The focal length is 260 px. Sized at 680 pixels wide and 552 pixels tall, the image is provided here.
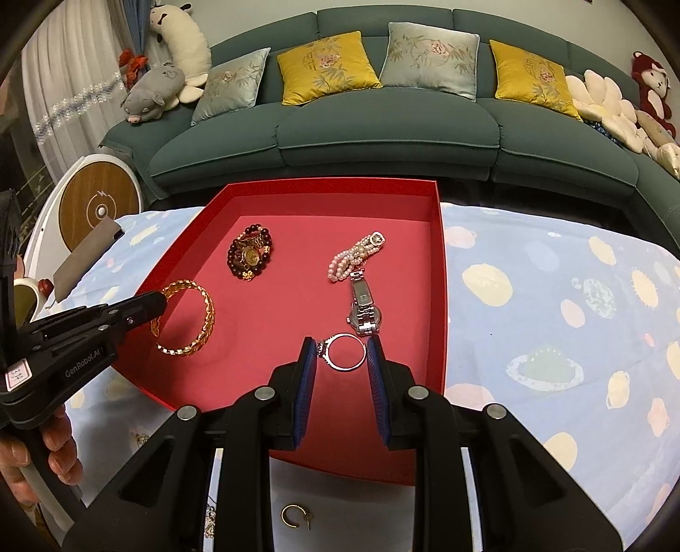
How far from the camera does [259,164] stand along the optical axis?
2.716ft

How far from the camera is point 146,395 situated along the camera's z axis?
16.3 cm

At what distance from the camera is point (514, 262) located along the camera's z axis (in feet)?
0.687

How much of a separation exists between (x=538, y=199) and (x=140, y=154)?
1.837 metres

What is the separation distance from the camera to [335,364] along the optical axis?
0.572 feet

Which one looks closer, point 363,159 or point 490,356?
point 490,356

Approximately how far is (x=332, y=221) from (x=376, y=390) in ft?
0.714

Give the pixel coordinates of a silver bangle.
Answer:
(347, 355)

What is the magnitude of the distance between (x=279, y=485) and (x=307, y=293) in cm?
15.3

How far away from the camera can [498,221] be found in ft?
0.821

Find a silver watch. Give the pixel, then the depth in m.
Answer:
(364, 308), 0.184 m

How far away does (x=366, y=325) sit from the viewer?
18.3cm

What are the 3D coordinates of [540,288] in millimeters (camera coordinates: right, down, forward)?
(181, 12, 186)

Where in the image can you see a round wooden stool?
(100, 208)

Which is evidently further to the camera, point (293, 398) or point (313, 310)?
point (313, 310)

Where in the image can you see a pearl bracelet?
(355, 255)

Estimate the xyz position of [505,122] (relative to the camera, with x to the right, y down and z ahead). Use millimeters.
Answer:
(516, -476, 590)

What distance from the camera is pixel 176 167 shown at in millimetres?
873

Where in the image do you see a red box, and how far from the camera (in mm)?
[442,263], 162 mm

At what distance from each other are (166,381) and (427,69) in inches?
47.91

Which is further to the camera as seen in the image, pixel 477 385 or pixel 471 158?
pixel 471 158

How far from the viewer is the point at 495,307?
7.20 inches

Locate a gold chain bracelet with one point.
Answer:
[207,325]
